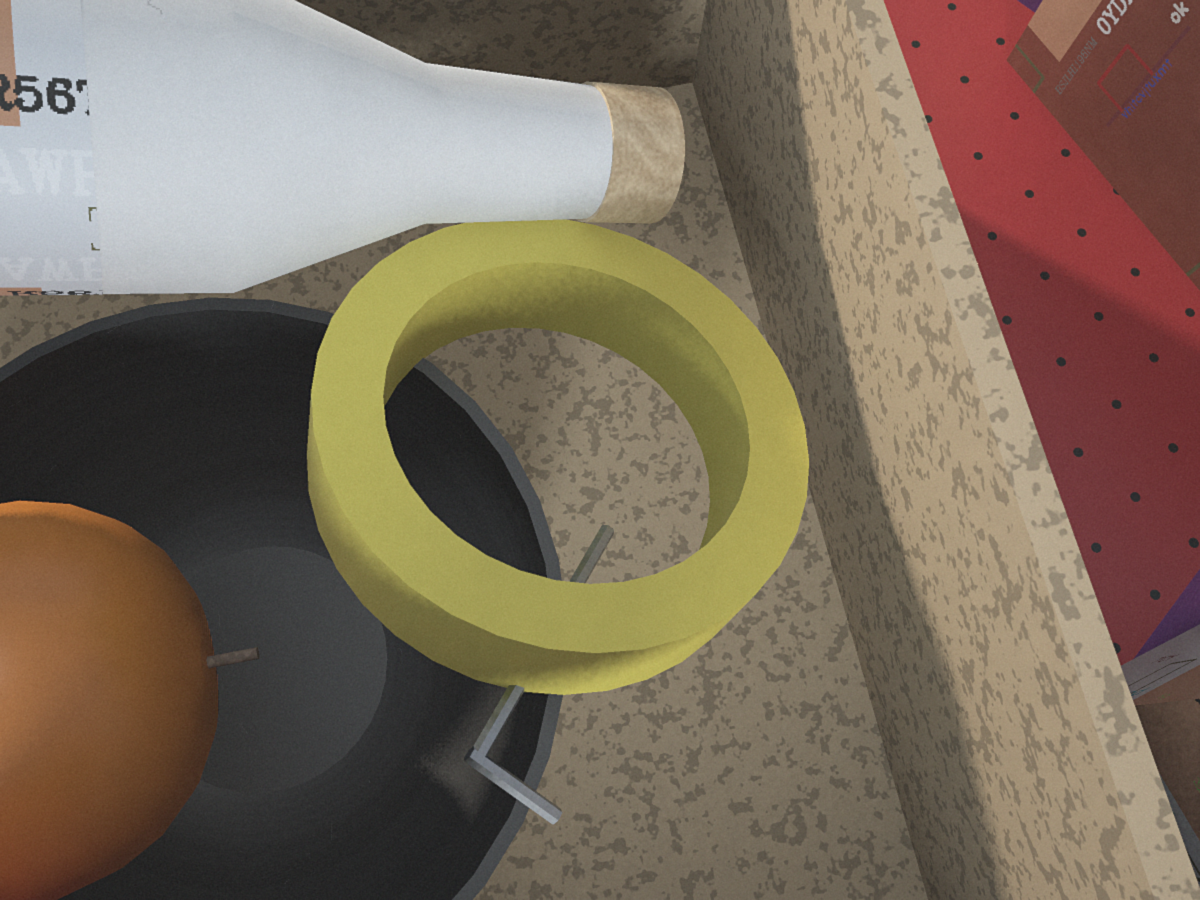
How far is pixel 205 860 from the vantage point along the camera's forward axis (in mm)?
252

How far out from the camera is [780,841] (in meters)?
0.266

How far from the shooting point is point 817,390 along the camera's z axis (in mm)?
266

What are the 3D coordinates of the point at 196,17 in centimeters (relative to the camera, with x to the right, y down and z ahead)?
(-6.7, -7.1, 17.5)

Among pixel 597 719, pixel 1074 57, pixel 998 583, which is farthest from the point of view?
pixel 1074 57

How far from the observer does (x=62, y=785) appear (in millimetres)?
186

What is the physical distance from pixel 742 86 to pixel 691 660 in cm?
15.0

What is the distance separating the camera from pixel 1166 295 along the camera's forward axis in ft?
1.030

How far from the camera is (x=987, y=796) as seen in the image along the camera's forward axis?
0.210 meters

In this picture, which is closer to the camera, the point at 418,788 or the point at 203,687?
the point at 203,687

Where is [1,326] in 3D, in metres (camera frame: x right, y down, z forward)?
(-0.170, -0.035, 0.301)

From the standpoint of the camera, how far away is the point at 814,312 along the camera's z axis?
0.255 meters

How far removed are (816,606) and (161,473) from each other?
17.5cm

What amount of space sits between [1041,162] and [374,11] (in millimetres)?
203

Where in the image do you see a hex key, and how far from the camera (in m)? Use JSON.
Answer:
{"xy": [510, 701], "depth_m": 0.202}

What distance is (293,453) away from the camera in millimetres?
276

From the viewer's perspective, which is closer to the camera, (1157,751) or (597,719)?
(1157,751)

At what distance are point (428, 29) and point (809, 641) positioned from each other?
0.190 m
